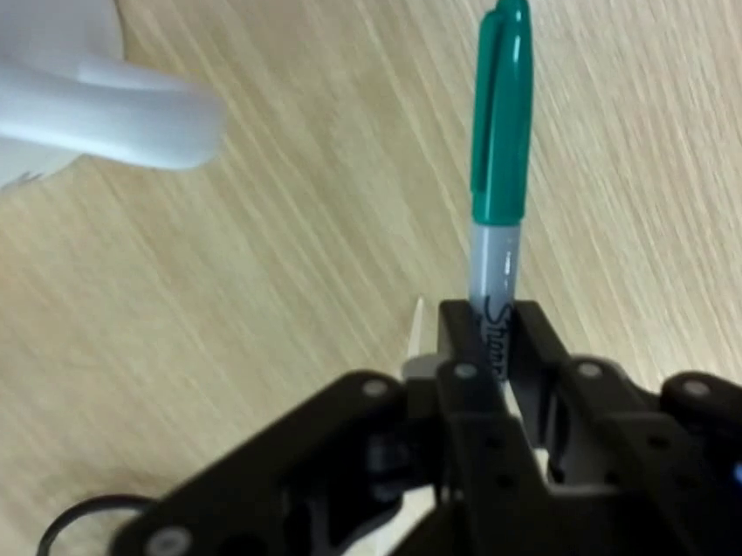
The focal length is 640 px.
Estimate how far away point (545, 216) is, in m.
0.251
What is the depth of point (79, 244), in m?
0.242
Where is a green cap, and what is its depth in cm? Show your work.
Position in the image: (504, 73)
Opposite edges: (475, 108), (531, 111)
Span in pixels = √((531 - 475)² + (111 - 108)²) = 56 px
Actual span ≈ 1.3 cm
Distance = focal length · actual span / span in pixels = 640 · 1.3 / 56 = 14.9 cm
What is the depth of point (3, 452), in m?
0.272
